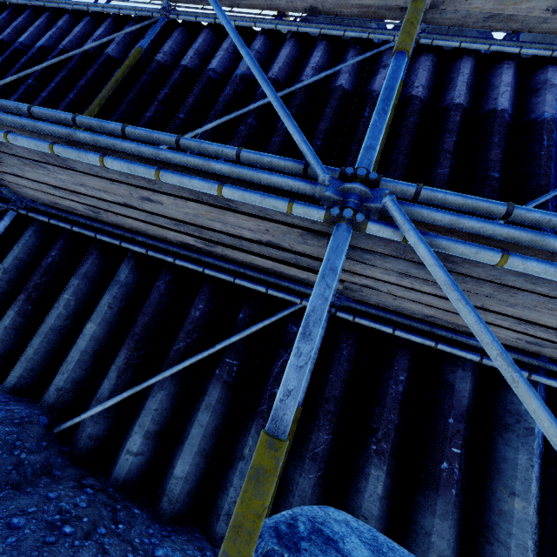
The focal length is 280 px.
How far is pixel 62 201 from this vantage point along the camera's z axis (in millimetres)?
2936

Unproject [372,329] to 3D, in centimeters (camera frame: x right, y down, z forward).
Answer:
(93, 50, 273)

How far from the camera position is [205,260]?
2898 mm

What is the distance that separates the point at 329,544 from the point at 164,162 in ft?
6.24

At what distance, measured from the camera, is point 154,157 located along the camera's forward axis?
146 cm

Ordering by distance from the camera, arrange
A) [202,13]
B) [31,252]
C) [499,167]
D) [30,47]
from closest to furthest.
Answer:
[499,167] < [31,252] < [202,13] < [30,47]

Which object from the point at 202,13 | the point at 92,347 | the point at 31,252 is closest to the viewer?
the point at 92,347

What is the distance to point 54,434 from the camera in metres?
2.48

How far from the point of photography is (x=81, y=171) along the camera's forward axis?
82.8 inches

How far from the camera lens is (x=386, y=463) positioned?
2.21m

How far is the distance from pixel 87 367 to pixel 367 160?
3175mm

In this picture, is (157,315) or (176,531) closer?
(176,531)

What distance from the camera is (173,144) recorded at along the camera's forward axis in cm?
147

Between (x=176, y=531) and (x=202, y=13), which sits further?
(x=202, y=13)

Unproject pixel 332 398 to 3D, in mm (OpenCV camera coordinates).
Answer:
(472, 1038, 2416)

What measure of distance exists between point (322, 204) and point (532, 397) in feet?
3.41

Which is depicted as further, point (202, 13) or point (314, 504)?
point (202, 13)

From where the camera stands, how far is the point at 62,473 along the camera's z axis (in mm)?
2242

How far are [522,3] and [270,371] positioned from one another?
5.06m

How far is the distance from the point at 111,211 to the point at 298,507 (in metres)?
2.80

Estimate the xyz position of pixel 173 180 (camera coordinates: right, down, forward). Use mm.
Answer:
(-516, -482, 1370)

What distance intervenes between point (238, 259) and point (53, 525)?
87.7 inches

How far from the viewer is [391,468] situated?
2230 mm
